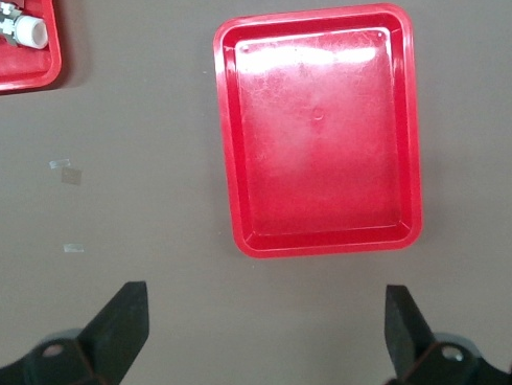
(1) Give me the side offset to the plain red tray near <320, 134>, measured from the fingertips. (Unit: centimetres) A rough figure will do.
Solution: 5 cm right
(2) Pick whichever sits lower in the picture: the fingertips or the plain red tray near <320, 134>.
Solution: the fingertips
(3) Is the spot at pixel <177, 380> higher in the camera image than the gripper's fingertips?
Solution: no
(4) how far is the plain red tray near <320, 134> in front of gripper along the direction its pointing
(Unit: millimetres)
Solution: 418 mm
